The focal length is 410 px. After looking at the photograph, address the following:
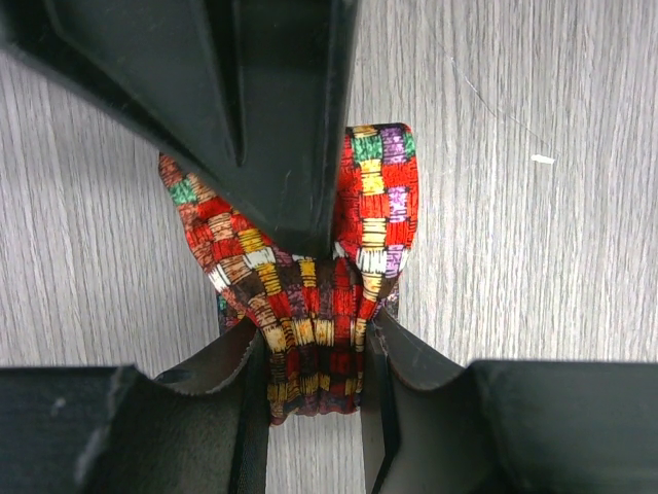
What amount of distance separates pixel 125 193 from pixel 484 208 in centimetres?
14.1

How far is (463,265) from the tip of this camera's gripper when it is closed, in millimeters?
59

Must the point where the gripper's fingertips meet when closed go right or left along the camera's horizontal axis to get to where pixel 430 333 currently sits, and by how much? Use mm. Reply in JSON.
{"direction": "right", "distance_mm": 44}

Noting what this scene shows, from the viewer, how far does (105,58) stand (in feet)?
0.244

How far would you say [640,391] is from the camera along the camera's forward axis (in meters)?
0.034

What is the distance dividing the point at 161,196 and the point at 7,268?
0.072 metres

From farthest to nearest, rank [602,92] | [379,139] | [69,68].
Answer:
[602,92]
[379,139]
[69,68]

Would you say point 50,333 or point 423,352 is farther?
point 50,333

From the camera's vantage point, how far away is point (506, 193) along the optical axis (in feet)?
0.512

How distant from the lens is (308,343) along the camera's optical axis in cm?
11.0

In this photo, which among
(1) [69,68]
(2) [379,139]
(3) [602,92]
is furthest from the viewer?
(3) [602,92]

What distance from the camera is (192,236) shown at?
10.8 cm

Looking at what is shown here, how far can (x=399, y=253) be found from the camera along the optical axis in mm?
108

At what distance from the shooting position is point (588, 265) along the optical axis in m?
0.159

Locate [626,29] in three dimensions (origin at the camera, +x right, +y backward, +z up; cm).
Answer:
(10.9, -14.6, 8.0)

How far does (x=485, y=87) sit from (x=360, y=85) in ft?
0.154

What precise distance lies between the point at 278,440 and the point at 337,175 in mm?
129

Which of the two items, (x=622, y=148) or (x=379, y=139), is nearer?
(x=379, y=139)

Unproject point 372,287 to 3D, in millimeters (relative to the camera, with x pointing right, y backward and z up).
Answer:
(12, -109, -10)

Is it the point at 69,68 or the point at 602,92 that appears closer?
the point at 69,68

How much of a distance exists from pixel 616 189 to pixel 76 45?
0.178 m

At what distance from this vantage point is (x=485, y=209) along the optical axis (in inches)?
6.18

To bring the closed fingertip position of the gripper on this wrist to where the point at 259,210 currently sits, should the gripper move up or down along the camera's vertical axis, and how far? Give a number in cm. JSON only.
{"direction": "up", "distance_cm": 2.8}

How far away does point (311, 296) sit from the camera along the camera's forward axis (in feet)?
0.361

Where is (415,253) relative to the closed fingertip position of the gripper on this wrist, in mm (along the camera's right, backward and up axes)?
(37, -11, 16)

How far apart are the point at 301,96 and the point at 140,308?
0.125 metres

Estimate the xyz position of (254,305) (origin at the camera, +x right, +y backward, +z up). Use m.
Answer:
(-0.020, -0.106, -0.015)
